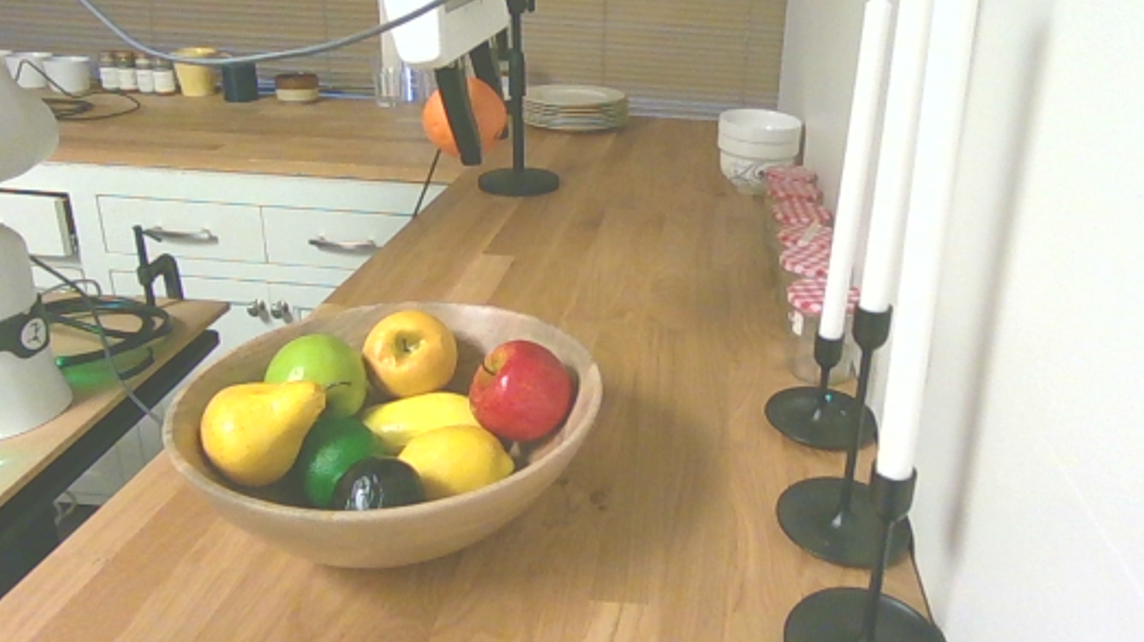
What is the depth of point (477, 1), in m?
0.76
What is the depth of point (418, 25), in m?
0.66
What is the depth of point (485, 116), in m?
0.82
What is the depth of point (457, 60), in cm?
72.2
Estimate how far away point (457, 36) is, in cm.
70.7
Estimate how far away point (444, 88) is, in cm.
72.6
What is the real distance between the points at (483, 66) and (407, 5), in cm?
14.8
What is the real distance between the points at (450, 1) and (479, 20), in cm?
5.5
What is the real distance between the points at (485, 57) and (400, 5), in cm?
14.5
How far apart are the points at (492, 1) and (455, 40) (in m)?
0.11
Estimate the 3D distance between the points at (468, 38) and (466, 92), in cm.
4.6
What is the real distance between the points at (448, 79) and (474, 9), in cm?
7.4
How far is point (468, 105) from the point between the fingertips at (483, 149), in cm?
6.7
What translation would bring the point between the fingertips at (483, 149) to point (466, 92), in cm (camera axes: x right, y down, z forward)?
-0.3, -4.4, -6.1
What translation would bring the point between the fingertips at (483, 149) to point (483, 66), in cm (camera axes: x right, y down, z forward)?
0.0, -7.8, 0.3
